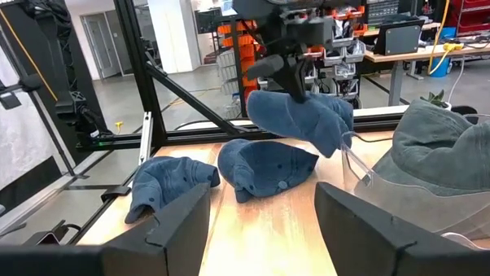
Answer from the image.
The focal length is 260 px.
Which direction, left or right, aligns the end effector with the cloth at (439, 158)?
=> Should be right.
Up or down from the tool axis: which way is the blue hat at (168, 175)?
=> It's down.
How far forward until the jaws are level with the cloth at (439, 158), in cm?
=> Roughly 20.9 centimetres.
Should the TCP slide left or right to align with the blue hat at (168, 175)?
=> Left, I think.
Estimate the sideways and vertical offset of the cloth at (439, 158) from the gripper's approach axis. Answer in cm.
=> Move the gripper 24.8 centimetres to the right and 7.3 centimetres down.
